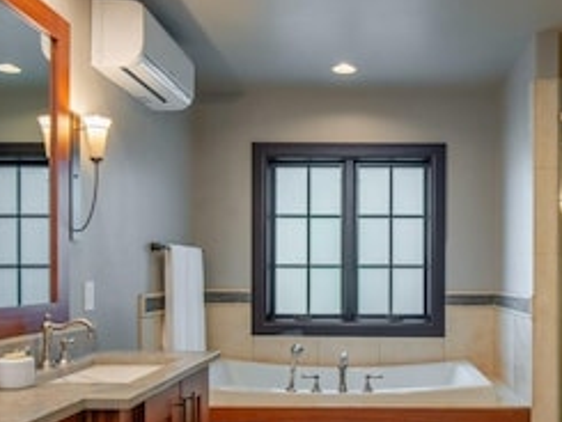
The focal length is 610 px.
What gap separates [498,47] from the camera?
3.38 metres

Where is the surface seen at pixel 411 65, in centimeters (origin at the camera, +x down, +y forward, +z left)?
(-86, 376, -81)

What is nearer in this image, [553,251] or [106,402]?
[106,402]

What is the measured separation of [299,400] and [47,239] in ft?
4.83

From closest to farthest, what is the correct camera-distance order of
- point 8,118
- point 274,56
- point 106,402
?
point 106,402, point 8,118, point 274,56

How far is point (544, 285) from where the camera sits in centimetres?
303

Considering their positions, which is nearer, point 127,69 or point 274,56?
point 127,69

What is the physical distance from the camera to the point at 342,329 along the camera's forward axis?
13.8 ft

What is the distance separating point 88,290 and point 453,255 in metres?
2.46

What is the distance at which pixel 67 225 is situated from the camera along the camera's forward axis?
255cm

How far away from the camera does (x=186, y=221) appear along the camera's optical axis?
171 inches

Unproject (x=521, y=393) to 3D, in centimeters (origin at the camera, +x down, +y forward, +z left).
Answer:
(101, 314, -133)

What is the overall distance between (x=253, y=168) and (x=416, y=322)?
61.9 inches

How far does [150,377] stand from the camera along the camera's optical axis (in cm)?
204

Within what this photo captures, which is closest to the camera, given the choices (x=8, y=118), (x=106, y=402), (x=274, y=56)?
(x=106, y=402)

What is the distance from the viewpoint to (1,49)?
2220 millimetres

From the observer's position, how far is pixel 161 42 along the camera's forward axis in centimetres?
304

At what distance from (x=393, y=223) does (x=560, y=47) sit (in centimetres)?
161

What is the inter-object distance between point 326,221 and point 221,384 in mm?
1342

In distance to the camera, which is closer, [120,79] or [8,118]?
[8,118]

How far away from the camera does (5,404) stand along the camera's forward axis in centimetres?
166

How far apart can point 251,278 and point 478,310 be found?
1.61 metres

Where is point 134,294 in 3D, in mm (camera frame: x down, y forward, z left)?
(446, 3233, 722)
